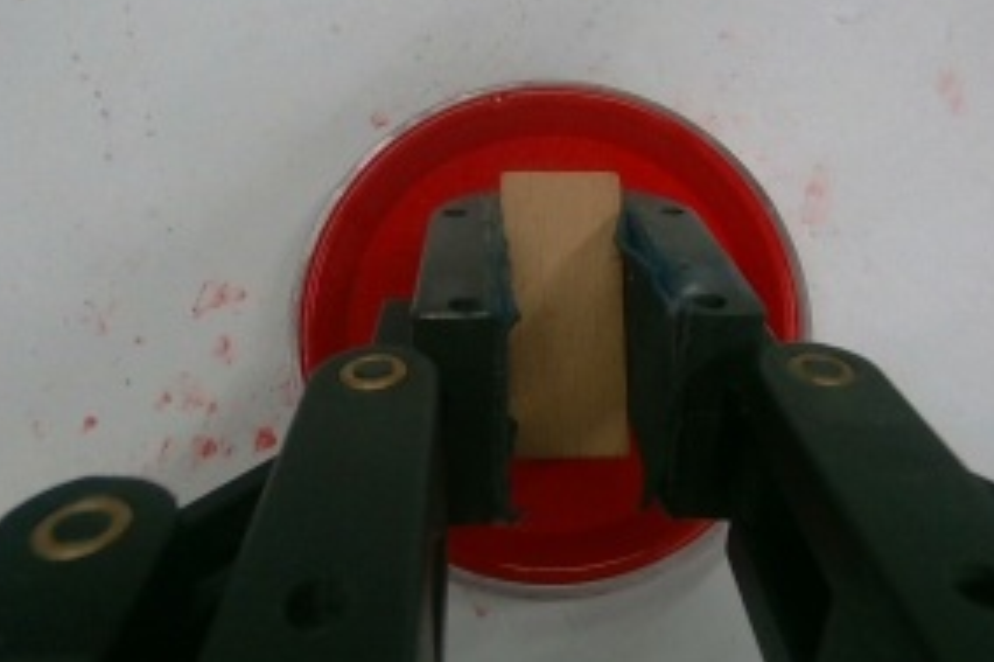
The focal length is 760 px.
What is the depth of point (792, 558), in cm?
7.4
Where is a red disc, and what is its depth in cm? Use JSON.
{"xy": [582, 541], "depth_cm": 11.1}
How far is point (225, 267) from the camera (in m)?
0.13
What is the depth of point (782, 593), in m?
0.07
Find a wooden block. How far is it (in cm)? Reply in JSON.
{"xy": [561, 208], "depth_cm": 10.4}
